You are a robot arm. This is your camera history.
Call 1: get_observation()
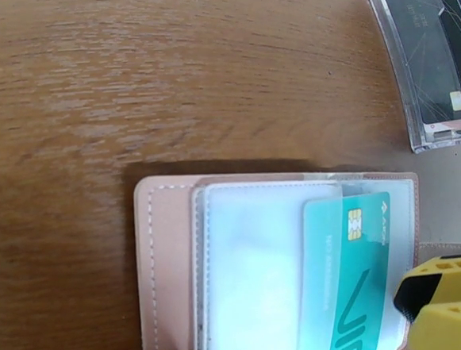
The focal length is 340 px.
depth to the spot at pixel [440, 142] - 0.160 m
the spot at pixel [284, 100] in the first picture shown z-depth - 0.115 m
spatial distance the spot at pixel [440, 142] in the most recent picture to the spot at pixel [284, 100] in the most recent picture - 0.113 m
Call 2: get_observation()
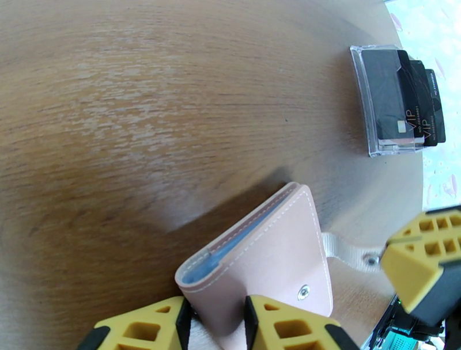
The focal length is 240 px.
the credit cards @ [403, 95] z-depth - 0.151 m
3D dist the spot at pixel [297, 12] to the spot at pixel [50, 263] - 0.185 m
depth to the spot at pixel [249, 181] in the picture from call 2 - 0.103 m
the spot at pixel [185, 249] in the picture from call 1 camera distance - 0.088 m
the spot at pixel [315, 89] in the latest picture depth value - 0.131 m
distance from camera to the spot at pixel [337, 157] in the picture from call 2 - 0.145 m
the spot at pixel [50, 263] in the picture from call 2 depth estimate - 0.060 m
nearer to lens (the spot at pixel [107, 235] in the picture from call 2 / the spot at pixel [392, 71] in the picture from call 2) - The spot at pixel [107, 235] in the picture from call 2
